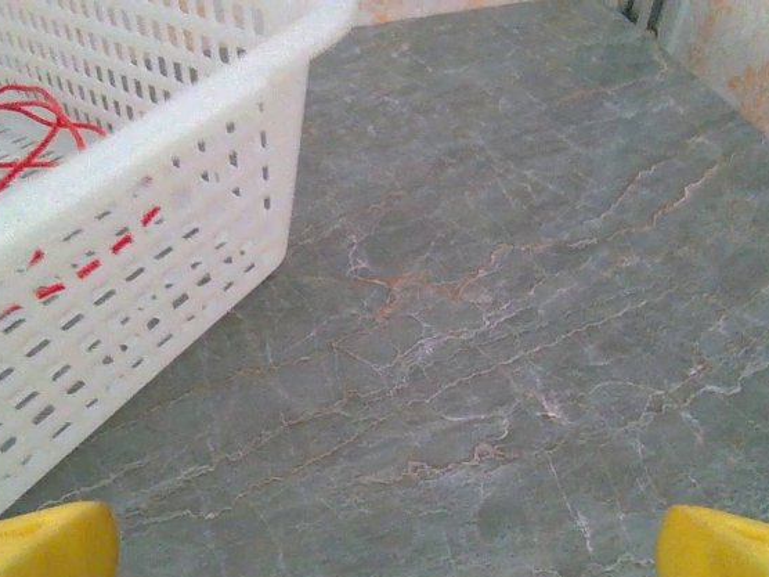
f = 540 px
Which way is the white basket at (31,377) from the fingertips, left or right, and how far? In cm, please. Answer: left 9.2 cm
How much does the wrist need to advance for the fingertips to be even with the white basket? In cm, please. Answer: 5.0 cm
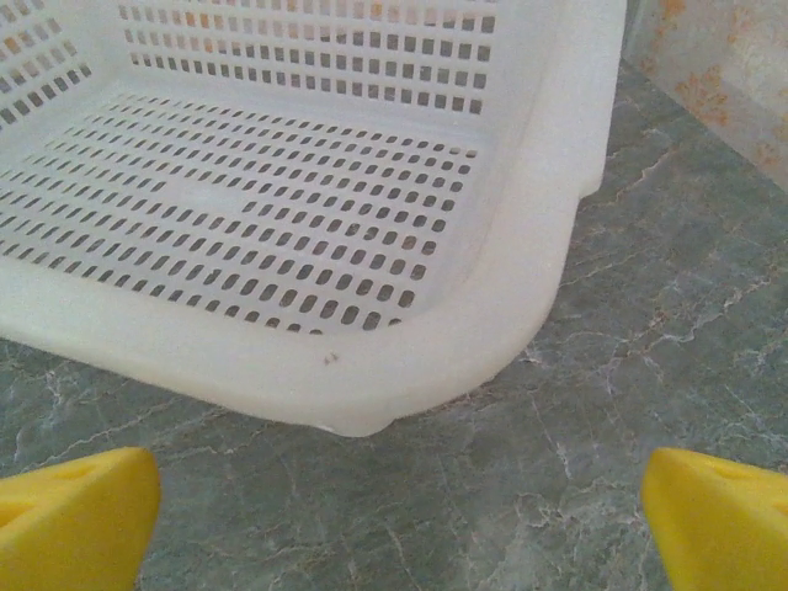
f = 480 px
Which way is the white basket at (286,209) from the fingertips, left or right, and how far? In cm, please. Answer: left 5.7 cm
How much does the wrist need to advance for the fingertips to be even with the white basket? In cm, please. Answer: 16.8 cm
